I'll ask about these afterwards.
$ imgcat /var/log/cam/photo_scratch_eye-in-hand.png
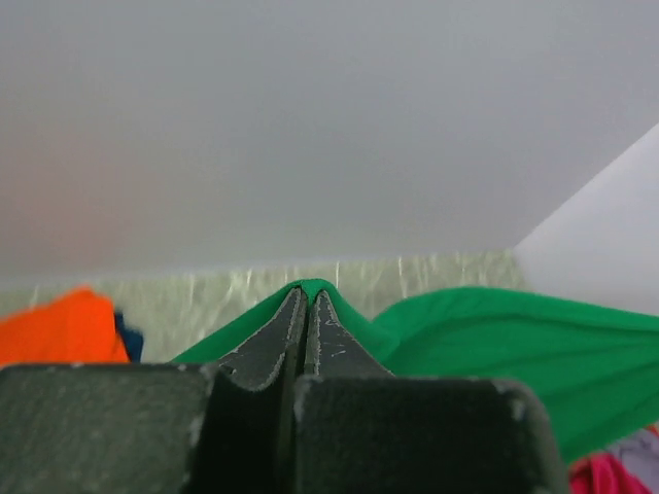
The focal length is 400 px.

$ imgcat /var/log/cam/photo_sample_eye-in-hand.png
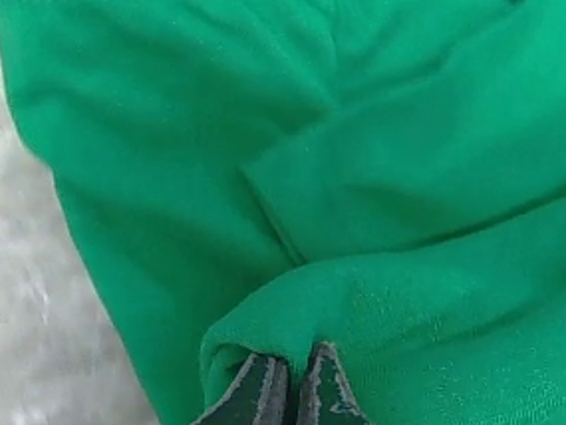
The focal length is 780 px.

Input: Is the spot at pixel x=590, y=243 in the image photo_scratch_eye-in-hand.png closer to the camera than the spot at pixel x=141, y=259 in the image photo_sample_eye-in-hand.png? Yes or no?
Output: No.
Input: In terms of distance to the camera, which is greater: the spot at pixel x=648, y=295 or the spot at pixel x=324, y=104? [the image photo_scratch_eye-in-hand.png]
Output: The spot at pixel x=648, y=295.
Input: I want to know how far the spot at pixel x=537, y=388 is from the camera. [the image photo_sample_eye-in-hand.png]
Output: 6.0 inches.
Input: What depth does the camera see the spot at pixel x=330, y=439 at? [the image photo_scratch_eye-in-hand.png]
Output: 1.2 inches.
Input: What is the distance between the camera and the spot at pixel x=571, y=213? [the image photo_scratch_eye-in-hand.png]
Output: 34.9 inches.
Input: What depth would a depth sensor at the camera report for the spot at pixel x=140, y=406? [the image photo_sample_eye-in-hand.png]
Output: 7.7 inches.
